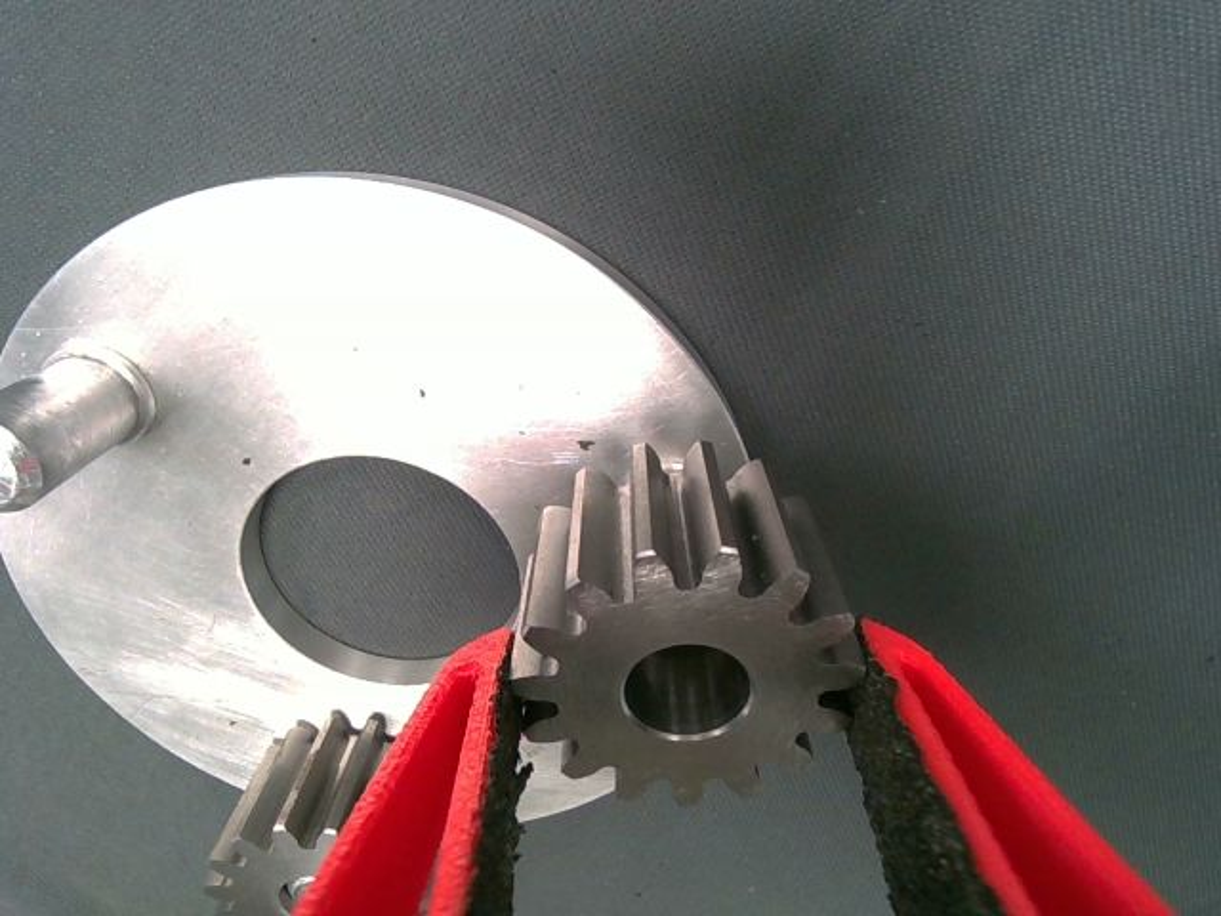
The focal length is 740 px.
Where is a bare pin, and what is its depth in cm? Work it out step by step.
Location: (67, 422)
Edges: (28, 376), (85, 464)
Apparent size = sqrt((85 - 28)**2 + (464 - 376)**2) = 105 px
Actual size ~ 1.5 cm
Distance from the camera = focal length * actual size / apparent size = 740 * 1.5 / 105 = 10.6 cm
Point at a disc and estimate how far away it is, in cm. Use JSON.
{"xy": [384, 365], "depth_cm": 11.3}
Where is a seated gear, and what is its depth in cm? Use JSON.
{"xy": [308, 831], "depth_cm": 12.7}
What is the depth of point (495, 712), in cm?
7.8
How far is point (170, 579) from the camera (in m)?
0.132
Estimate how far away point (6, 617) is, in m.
0.145
